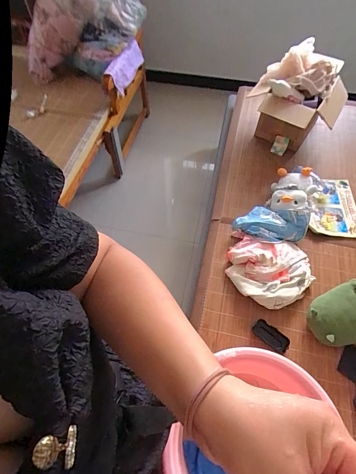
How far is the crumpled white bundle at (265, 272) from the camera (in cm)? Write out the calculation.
Edges: (227, 276), (315, 276)
Actual size ≈ 29.6 cm
Size in the image = 315 - 227 = 88 px
Focal length ≈ 290 px
Distance from the camera = focal length × actual size / size in the image = 290 × 29.6 / 88 = 97.5 cm
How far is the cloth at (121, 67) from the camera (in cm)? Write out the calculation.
Edges: (104, 75), (137, 42)
Actual size ≈ 24.8 cm
Size in the image = √((137 - 104)² + (75 - 42)²) = 47 px
Distance from the camera = focal length × actual size / size in the image = 290 × 24.8 / 47 = 153.0 cm
